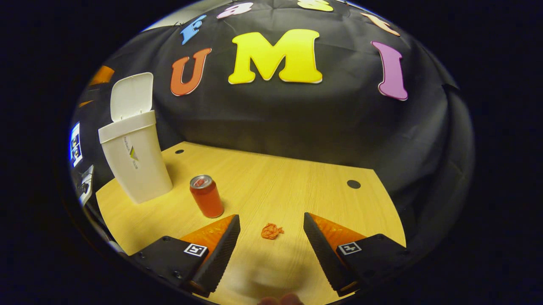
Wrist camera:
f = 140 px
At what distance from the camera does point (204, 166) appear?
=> around 0.50 meters
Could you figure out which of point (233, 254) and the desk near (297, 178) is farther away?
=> the desk near (297, 178)
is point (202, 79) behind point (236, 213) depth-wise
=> yes
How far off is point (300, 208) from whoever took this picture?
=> around 0.33 meters
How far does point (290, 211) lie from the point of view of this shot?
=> around 0.32 meters
